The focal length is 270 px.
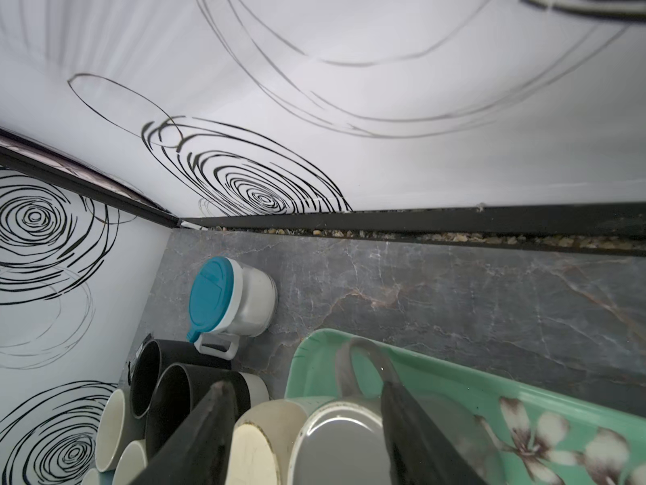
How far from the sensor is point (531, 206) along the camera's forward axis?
0.757ft

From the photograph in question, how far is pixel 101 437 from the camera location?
33.6 centimetres

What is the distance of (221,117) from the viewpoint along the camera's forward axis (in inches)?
9.92

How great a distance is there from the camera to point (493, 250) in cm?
22.0

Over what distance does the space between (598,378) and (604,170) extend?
11.8 centimetres

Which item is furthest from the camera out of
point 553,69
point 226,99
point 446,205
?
point 446,205

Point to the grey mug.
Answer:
(342, 445)

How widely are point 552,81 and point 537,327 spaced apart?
0.141 m

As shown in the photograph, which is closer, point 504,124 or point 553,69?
point 553,69

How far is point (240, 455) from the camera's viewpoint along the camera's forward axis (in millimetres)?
188

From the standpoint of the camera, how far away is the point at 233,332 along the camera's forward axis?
322 millimetres

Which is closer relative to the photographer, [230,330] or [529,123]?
[529,123]

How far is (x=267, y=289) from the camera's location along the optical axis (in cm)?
33.9

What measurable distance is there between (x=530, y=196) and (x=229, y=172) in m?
0.334

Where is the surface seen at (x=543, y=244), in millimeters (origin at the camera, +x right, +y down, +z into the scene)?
(169, 2, 220)

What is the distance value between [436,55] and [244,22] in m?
0.109

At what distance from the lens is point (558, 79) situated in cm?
13.8

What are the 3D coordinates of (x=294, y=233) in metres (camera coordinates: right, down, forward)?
(-0.044, -0.012, 0.390)
